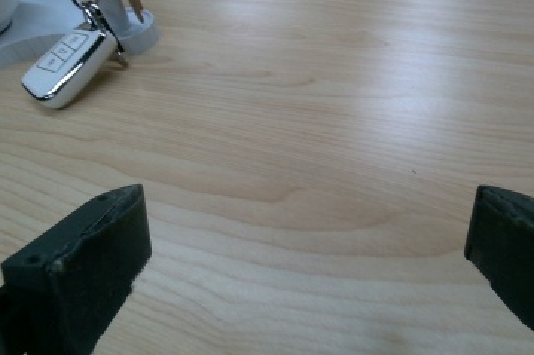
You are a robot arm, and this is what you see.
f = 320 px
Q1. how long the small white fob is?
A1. 6.4cm

